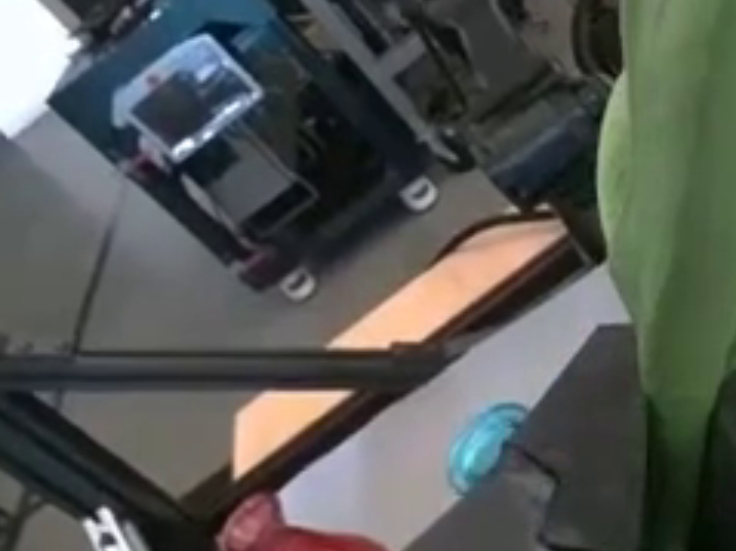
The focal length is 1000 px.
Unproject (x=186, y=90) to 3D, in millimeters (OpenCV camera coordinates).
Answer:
(-436, -464, 2590)

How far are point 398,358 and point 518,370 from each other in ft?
0.273

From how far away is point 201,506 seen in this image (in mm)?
743

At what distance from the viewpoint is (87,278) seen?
160.40 inches

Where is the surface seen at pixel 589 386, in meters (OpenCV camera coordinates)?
(0.020, 0.010, 0.086)

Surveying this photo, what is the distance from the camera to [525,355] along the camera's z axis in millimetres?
632

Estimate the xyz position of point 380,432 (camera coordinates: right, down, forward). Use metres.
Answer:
(0.012, 0.103, 0.680)

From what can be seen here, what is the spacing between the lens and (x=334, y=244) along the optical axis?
9.665 feet

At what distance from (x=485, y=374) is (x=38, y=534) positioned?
2.647 meters

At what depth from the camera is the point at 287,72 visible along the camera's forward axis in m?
2.711

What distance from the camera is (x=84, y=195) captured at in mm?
4594

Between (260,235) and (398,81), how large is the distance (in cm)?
59.5

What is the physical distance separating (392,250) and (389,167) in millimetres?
257

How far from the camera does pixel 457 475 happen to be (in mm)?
442

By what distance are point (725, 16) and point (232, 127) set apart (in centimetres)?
264.1

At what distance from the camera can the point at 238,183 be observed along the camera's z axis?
2.857m

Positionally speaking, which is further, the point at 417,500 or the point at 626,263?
the point at 417,500

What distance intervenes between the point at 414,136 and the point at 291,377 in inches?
88.43

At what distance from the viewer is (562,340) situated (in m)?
0.619
